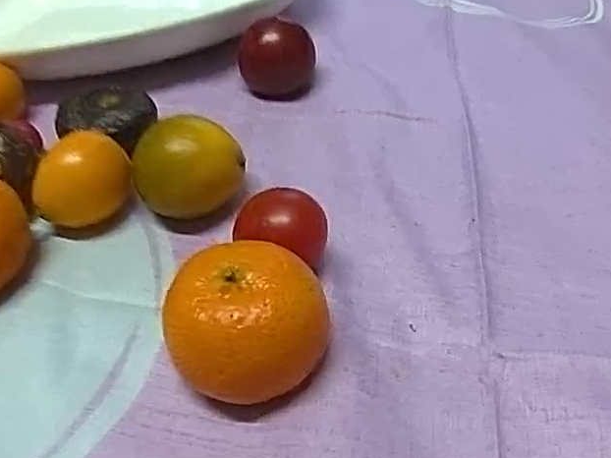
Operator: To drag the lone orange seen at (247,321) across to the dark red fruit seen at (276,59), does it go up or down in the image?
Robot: up
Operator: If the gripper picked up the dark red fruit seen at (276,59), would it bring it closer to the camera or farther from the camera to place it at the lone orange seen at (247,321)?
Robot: closer
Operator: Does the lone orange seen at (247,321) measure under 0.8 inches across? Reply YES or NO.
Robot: NO
